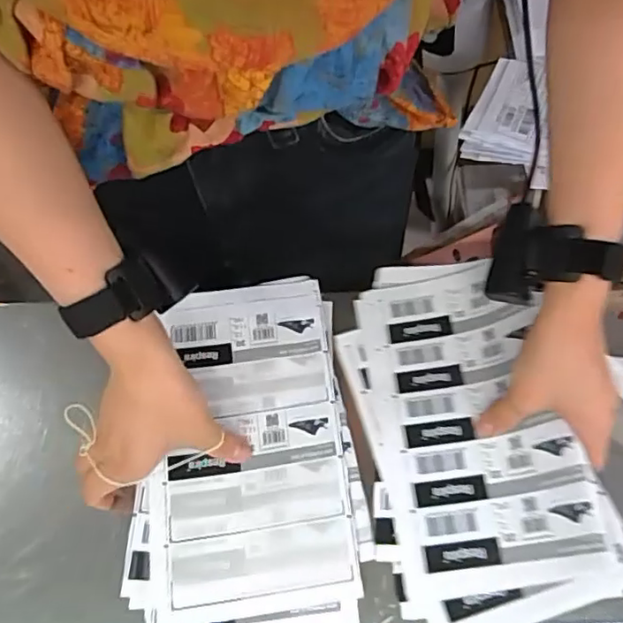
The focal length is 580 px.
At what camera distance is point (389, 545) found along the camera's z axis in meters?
0.415

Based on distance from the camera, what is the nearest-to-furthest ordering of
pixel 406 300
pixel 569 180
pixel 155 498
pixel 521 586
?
pixel 569 180 < pixel 521 586 < pixel 155 498 < pixel 406 300

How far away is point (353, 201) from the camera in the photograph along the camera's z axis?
0.482m

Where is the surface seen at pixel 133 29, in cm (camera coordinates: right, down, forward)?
(-7.6, -12.1, 25.5)

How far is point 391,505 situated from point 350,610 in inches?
2.92

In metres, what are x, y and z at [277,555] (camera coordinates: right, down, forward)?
(-0.024, 0.173, 0.420)

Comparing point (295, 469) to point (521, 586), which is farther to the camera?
point (295, 469)

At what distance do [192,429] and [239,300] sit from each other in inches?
5.35

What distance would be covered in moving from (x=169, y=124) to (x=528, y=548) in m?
0.366

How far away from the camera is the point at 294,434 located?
45.4 cm

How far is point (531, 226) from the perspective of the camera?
15.83 inches

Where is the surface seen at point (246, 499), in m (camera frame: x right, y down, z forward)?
(-0.047, 0.139, 0.438)

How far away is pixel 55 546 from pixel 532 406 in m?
0.360

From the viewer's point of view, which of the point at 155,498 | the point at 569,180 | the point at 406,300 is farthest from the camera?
the point at 406,300

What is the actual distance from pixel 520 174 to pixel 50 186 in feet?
3.137

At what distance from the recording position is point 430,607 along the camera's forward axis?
398 mm

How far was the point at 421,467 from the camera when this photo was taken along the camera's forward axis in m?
0.436

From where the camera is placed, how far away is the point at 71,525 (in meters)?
0.452

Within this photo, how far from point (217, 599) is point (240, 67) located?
1.131ft

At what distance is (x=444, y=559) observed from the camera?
1.340 feet

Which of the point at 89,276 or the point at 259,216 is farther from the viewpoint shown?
the point at 259,216

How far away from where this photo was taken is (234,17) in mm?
246

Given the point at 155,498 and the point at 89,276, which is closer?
the point at 89,276
